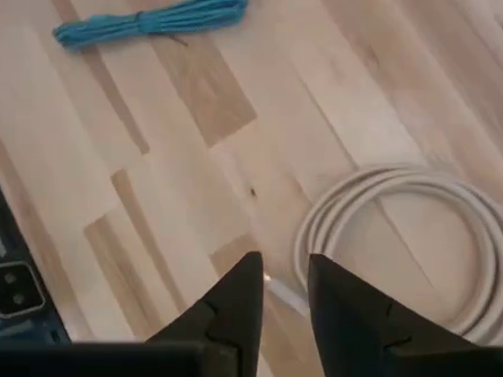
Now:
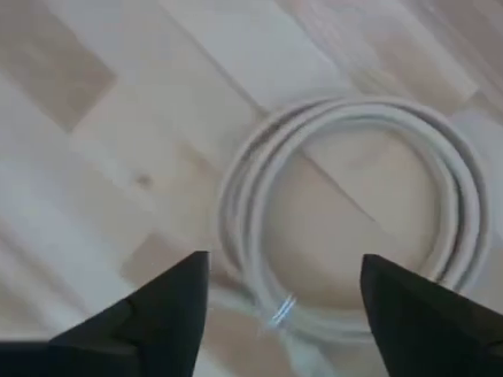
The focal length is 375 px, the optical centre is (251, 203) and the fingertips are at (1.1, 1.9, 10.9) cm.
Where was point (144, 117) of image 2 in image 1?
[267, 149]
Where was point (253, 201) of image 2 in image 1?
[332, 228]
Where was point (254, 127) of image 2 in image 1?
[346, 175]
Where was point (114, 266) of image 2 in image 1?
[206, 251]
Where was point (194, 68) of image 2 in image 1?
[313, 124]
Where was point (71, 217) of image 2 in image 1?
[188, 207]
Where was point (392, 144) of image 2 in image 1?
[448, 212]
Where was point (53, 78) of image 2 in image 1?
[211, 107]
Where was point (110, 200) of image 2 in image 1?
[222, 201]
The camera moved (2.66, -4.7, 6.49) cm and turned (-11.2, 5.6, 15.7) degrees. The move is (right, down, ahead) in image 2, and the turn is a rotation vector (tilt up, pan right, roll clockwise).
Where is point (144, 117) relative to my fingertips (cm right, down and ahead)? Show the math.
Match in image 1: (267, 149)
Lens distortion: small
Without the rotation = (267, 149) rotated by (11.2, -5.6, -15.7) degrees = (204, 74)
Parallax in x = 204 - 144 = 60 px
Pixels from centre = 204 - 251 = -47 px
Depth = (focal length × move right - pixels from centre × move ahead) / parallax = (375 × 2.66 - (-47) × 6.49) / 60 = (997.5 - (-305.03)) / 60 = 1302.53 / 60 = 21.7 cm
Right of the camera = (x - centre x) × depth / focal length = (144 - 251) × 21.7 / 375 = -6.2 cm
Down from the camera = (y - centre y) × depth / focal length = (117 - 203) × 21.7 / 375 = -5.0 cm
Offset = (right, down, depth) - fingertips = (-6.2, -5.0, 21.7) - (1.1, 1.9, 10.9) = (-7.3, -6.9, 10.8) cm
If I closed now, would that point be between the fingertips? no
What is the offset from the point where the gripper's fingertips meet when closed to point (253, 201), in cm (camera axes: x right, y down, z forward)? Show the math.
Match in image 1: (332, 228)
Lens distortion: small
Without the rotation = (332, 228) rotated by (11.2, -5.6, -15.7) degrees = (289, 138)
Parallax in y = 138 - 201 = -63 px
Pixels from centre = 138 - 203 = -65 px
Depth = (focal length × move down - pixels from centre × move ahead) / parallax = (375 × (-4.7) - (-65) × 6.49) / (-63) = (-1762.5 - (-421.85)) / (-63) = -1340.65 / (-63) = 21.3 cm
Right of the camera = (x - centre x) × depth / focal length = (253 - 251) × 21.3 / 375 = 0.1 cm
Down from the camera = (y - centre y) × depth / focal length = (201 - 203) × 21.3 / 375 = -0.1 cm
Offset = (right, down, depth) - fingertips = (0.1, -0.1, 21.3) - (1.1, 1.9, 10.9) = (-1.0, -2.0, 10.4) cm
If I closed now, would that point be between the fingertips? no
